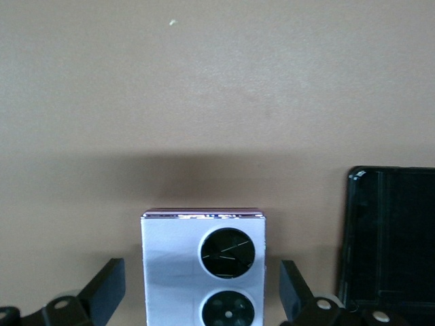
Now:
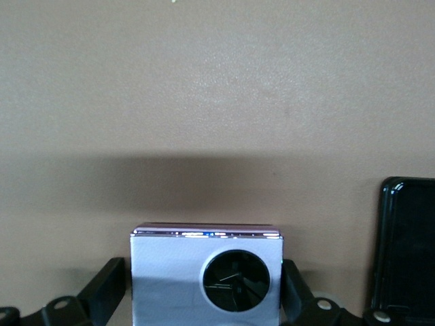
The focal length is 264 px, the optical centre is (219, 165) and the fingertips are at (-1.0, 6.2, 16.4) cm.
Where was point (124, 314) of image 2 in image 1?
[138, 282]
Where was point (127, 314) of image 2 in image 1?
[140, 281]
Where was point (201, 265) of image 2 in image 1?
[199, 241]
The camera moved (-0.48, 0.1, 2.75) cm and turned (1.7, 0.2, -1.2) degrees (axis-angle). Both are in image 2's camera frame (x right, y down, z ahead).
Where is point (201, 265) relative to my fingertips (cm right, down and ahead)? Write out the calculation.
Match in image 1: (199, 241)
Lens distortion: small
Without the rotation = (199, 241) rotated by (-1.7, -0.2, 1.2) degrees = (196, 249)
Disparity in y = 249 - 265 = -16 px
Pixels from centre = 249 - 165 = 84 px
Depth = (focal length * move down - pixels from centre * move ahead) / disparity = (264 * 0.1 - 84 * 2.75) / (-16) = (26.4 - 231) / (-16) = -204.6 / (-16) = 12.8 cm
Right of the camera = (x - centre x) * depth / focal length = (201 - 219) * 12.8 / 264 = -0.9 cm
Down from the camera = (y - centre y) * depth / focal length = (265 - 165) * 12.8 / 264 = 4.8 cm
Offset = (right, down, depth) - fingertips = (-0.9, 4.8, 12.8) - (-1.0, 6.2, 16.4) = (0.1, -1.4, -3.6) cm
Is that point where the fingertips would close? maybe
